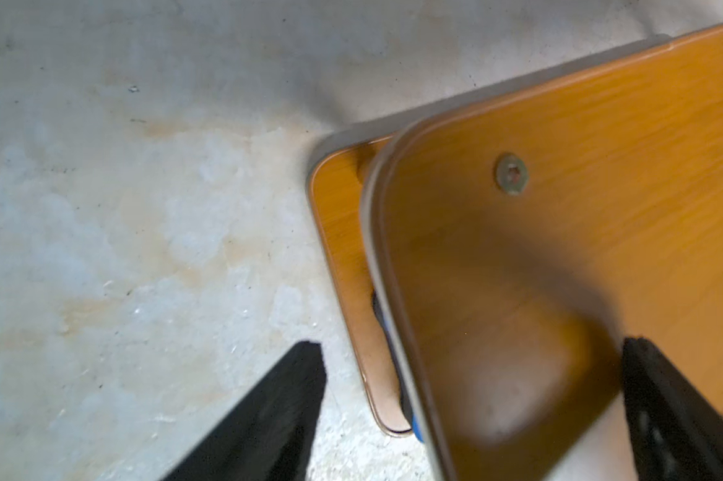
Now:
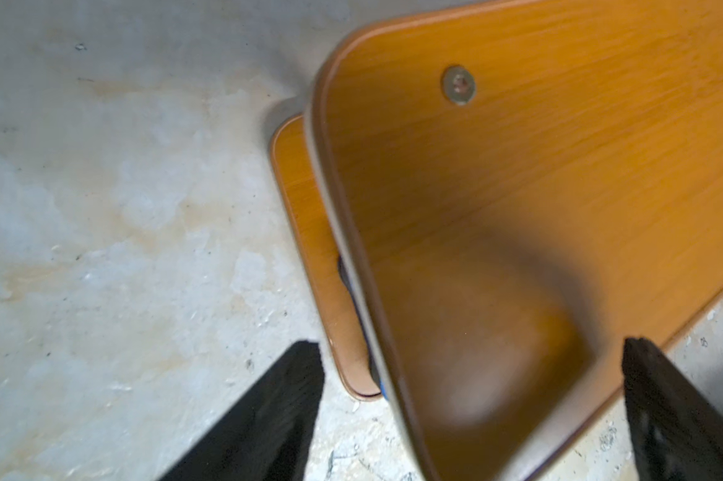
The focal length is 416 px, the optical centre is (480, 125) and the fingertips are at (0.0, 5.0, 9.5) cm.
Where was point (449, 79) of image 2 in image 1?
[502, 168]
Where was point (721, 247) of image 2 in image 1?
out of view
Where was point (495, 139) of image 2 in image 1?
[546, 226]
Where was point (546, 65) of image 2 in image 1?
[596, 144]
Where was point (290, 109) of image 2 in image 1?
[326, 145]
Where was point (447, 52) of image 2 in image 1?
[500, 141]
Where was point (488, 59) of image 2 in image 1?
[540, 143]
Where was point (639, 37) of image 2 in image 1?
[689, 105]
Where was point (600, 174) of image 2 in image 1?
[650, 253]
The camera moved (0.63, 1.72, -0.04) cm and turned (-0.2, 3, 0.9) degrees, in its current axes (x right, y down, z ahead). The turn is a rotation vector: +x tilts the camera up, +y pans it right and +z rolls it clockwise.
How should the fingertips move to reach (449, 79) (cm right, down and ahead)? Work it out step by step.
In image 1: (502, 168)
Lens distortion: small
Without the rotation = (502, 168) rotated by (0.2, -3, -0.9) degrees = (481, 166)
Shift in y = 166 − 79 = 87 px
Pixels from centre = 166 − 125 = 41 px
Depth = (focal length × move down − pixels from centre × move ahead) ÷ shift = (416 × 1.72 − 41 × (-0.04)) ÷ 87 = (715.52 − (-1.64)) ÷ 87 = 717.16 ÷ 87 = 8.2 cm
Right of the camera = (x − centre x) × depth ÷ focal length = (449 − 480) × 8.2 ÷ 416 = -0.6 cm
Down from the camera = (y − centre y) × depth ÷ focal length = (79 − 125) × 8.2 ÷ 416 = -0.9 cm
Offset = (right, down, depth) − fingertips = (-0.6, -0.9, 8.2) − (0.0, 5.0, 9.5) = (-0.6, -5.9, -1.3) cm
Between the fingers? no
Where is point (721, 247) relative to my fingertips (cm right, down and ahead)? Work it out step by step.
In image 1: out of view, so can't triangulate
Depth by eye ≈ 12.8 cm
Right of the camera ≈ 7.5 cm
Down from the camera ≈ 3.5 cm
Offset = (right, down, depth) − fingertips = (7.5, 3.5, 12.8) − (0.0, 5.0, 9.5) = (7.5, -1.5, 3.3) cm
Between the fingers? no
